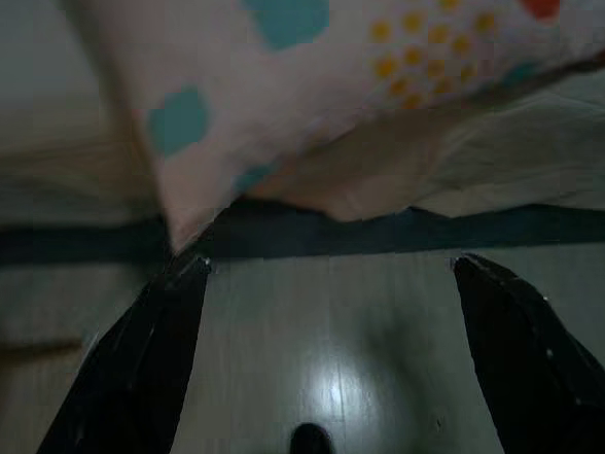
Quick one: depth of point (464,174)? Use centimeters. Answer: Around 47.5 centimeters.
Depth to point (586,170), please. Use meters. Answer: Around 0.484 meters.
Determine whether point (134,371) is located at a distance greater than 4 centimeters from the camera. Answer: Yep.
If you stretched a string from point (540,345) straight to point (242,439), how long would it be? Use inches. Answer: Around 24.3 inches.
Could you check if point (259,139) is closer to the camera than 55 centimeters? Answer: Yep.
